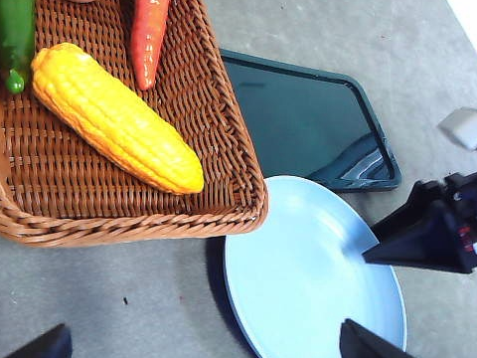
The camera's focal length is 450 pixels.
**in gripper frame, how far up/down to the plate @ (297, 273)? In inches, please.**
4.4 down

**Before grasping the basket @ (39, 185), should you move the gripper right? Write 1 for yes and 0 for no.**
0

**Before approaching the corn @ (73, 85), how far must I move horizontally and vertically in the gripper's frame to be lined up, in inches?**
3.4 left / 2.1 up

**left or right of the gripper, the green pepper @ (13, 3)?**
left

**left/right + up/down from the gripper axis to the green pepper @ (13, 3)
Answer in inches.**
5.4 left / 4.1 up

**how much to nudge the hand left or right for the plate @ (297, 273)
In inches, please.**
3.1 right

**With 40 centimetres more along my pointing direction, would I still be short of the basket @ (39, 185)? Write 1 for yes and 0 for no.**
0

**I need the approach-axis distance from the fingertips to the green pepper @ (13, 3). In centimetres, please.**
24.6

